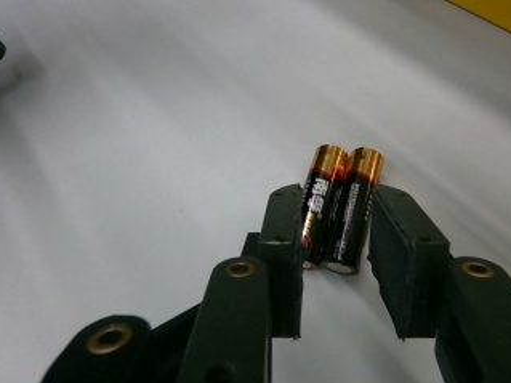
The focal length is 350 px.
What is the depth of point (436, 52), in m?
0.18
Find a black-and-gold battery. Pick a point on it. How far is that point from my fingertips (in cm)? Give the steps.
Where the fingertips would meet: at (334, 212), depth ~ 11.2 cm
Black-and-gold battery: at (325, 180), depth ~ 13.3 cm
Ahead = object depth - fingertip depth = 13.3 - 11.2 = 2.1 cm
Right of the fingertips ~ -0.2 cm
Down from the fingertips ~ -1.1 cm
Straight-line distance = sqrt(ahead**2 + right**2 + down**2) = sqrt(2.1**2 + (-0.2)**2 + (-1.1)**2) = 2.4 cm
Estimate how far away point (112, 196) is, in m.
0.16
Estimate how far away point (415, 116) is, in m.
0.16
